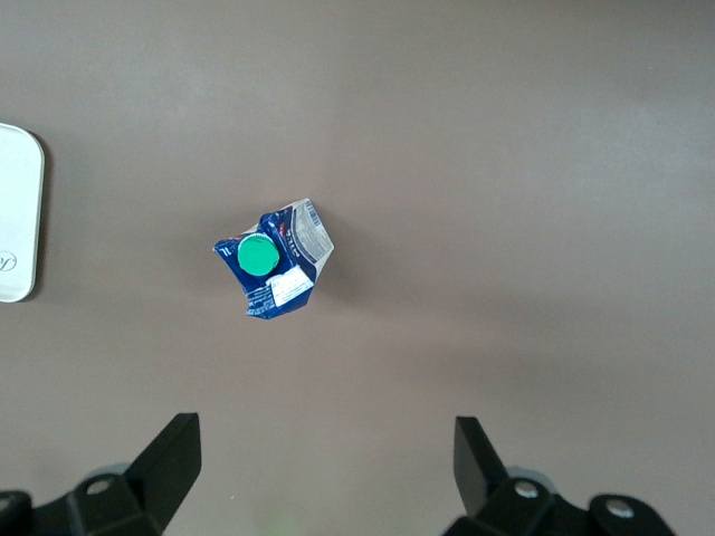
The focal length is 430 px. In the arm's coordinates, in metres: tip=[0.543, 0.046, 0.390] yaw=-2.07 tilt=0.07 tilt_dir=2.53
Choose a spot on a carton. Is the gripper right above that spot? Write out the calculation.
Carton: at (270, 262)
Where the gripper would land: (350, 260)
Gap right in the image ≈ -0.058 m
Gap up in the image ≈ 0.032 m
Image right, in the arm's axes = (cos(yaw), sin(yaw)) = (cos(-2.07), sin(-2.07)) = (-0.479, -0.878)
Image up, in the arm's axes = (-sin(yaw), cos(yaw)) = (0.878, -0.479)
Move = gap right × image right + gap up × image up = -0.058 × (-0.479, -0.878) + 0.032 × (0.878, -0.479) = (0.056, 0.036) m
Target = tip + move = (0.543, 0.046) + (0.056, 0.036) = (0.599, 0.082) m
Length of the move = √(0.056² + 0.036²) = 0.067 m
Lined up (within 0.02 m)? 0.067 ≥ 0.02, so no
